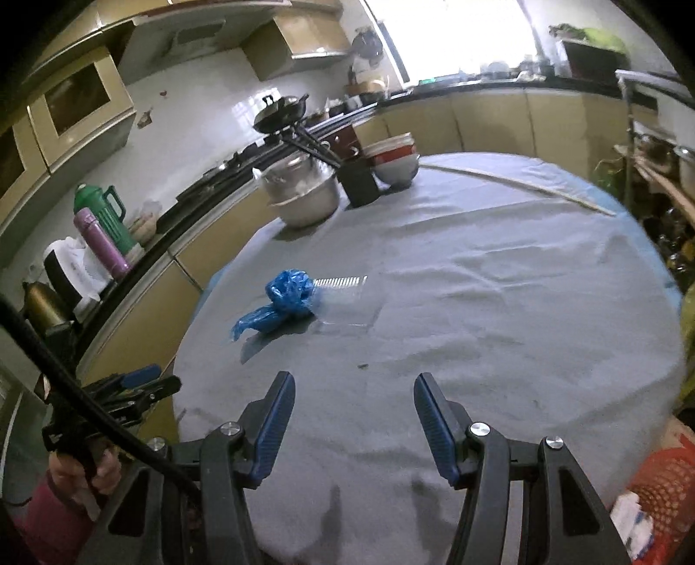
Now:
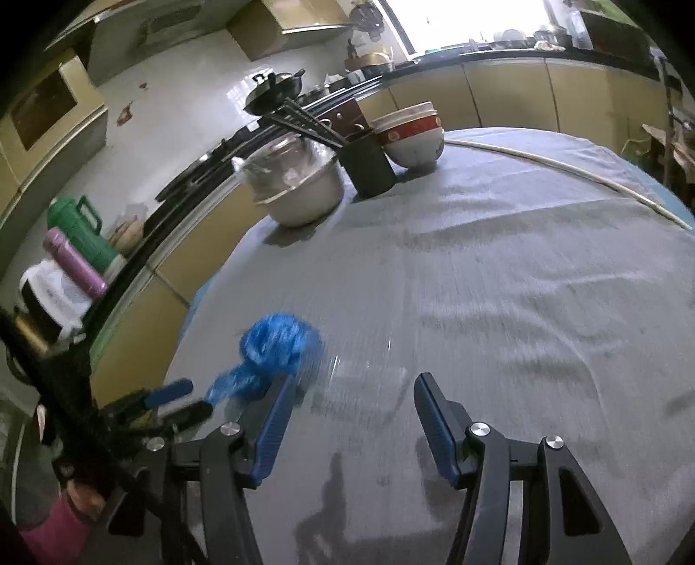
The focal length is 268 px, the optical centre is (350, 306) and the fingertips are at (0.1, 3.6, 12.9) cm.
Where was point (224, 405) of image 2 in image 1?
[243, 344]
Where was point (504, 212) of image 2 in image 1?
[454, 213]
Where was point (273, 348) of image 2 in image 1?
[293, 286]
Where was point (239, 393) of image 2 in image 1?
[261, 324]
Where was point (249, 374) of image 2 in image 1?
[270, 309]
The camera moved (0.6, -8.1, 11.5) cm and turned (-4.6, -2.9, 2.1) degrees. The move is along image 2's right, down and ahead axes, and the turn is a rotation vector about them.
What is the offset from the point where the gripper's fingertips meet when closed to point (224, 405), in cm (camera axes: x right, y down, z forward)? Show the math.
In image 1: (243, 344)
Lens distortion: too large to triangulate
Depth ≈ 26.9 cm
Right of the camera ≈ -14.6 cm
Down from the camera ≈ 11.4 cm
From the fingertips = (right, down, depth) - fingertips = (-14.6, 11.4, 26.9) - (0.1, 3.6, 12.9) = (-14.7, 7.8, 14.0) cm
Between the fingers? no
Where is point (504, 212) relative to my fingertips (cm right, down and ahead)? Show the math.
In image 1: (454, 213)
Lens distortion: too large to triangulate
Depth ≈ 26.2 cm
Right of the camera ≈ 17.9 cm
Down from the camera ≈ -11.0 cm
From the fingertips = (right, down, depth) - fingertips = (17.9, -11.0, 26.2) - (0.1, 3.6, 12.9) = (17.8, -14.6, 13.3) cm
Between the fingers? no
